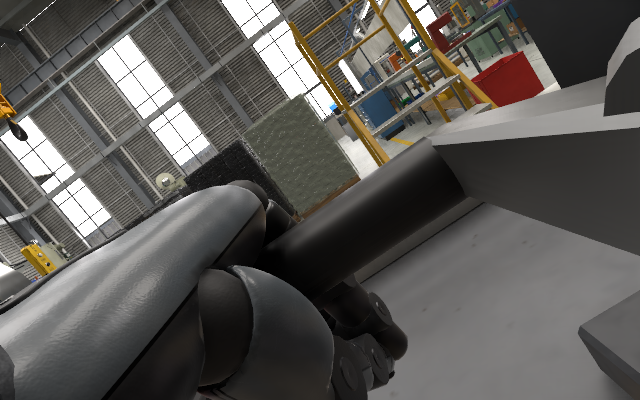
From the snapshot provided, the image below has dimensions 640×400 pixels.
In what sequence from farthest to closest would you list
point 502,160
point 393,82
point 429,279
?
point 393,82 > point 429,279 > point 502,160

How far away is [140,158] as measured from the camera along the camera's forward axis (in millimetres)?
17286

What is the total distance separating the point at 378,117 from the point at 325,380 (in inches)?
305.86

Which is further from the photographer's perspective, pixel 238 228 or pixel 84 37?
pixel 84 37

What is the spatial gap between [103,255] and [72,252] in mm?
21297

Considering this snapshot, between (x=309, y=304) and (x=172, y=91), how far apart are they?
1815.9cm

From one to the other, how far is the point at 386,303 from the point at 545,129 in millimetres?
376

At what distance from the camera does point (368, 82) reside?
32.865 ft

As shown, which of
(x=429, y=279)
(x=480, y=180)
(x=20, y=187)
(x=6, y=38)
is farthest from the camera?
(x=20, y=187)

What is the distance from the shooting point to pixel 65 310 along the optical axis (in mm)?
63

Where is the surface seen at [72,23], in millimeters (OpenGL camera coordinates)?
(-9924, 7077, -16264)

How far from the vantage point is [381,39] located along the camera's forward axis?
5.587 meters

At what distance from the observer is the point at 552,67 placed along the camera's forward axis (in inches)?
3.17

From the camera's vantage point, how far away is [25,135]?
3.988m

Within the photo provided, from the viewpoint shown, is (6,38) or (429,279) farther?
(6,38)

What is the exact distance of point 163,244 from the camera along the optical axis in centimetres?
8.5

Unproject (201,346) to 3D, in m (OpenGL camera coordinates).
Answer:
(-0.022, -0.027, -0.075)

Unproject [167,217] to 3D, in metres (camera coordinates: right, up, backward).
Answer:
(-0.037, -0.004, -0.098)

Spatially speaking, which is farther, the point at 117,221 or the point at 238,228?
the point at 117,221

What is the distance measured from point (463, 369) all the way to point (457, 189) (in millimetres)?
195

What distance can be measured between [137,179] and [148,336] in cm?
1904.9

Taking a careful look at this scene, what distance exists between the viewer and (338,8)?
15674 mm

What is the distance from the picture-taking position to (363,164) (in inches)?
281.08
